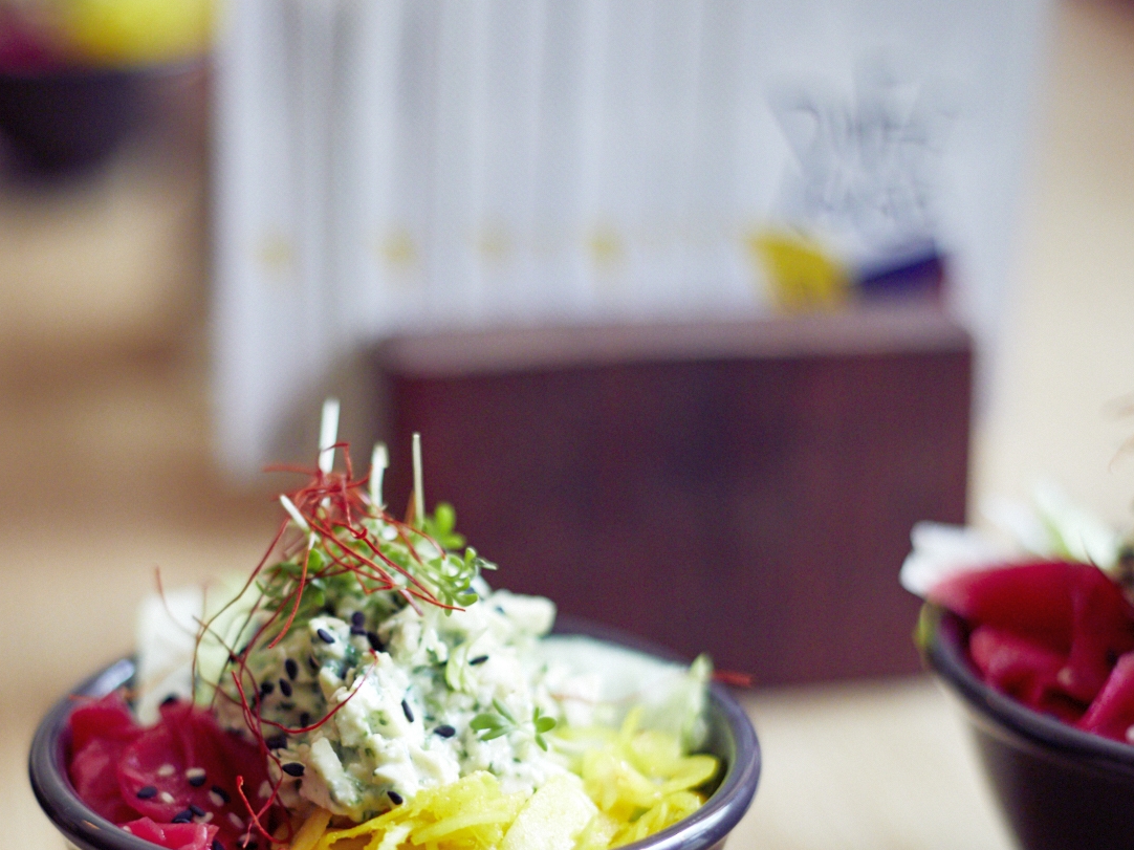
From where the camera stands, is the dark red wooden box or the colorful salad at column 383, row 711 closer?
=> the colorful salad
Depth reading at the bowl of salad with sprouts at column 389, row 811 in centimetres?
=> roughly 41.8 cm
Compute the real length of the dark red wooden box. (in centimetres)
=> roughly 13.3 cm
